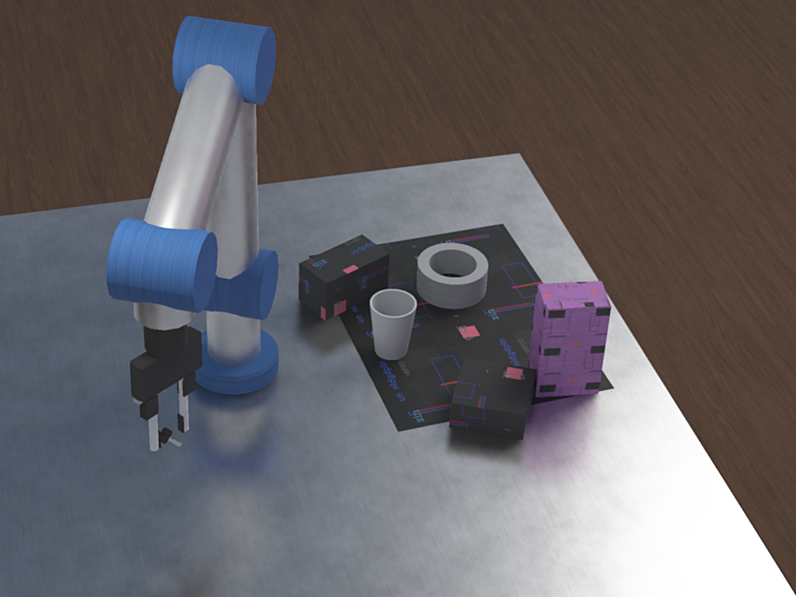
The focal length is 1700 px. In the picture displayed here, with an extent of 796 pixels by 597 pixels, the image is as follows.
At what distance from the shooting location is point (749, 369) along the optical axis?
3719 millimetres

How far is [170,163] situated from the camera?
6.954ft

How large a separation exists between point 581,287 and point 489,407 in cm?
22.3

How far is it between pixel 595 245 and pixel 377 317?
1.629 m

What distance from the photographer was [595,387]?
99.43 inches

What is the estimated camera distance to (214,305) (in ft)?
7.952

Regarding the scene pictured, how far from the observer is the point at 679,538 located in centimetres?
230.2

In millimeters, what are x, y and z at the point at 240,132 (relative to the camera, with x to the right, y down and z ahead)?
(-208, -220, 2252)

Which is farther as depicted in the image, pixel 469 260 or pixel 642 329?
pixel 642 329

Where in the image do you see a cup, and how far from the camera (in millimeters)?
(392, 322), 2522 millimeters

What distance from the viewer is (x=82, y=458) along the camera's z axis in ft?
7.804

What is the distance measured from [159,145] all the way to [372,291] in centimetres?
178.5

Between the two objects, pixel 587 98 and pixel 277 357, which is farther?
pixel 587 98

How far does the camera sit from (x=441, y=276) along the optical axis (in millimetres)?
2672

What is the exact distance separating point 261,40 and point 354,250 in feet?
1.883

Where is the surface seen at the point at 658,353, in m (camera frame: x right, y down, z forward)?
(0.573, 0.121, 3.751)

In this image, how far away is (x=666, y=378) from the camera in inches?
144.97

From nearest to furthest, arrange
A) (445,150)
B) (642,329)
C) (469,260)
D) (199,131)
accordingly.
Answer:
1. (199,131)
2. (469,260)
3. (642,329)
4. (445,150)
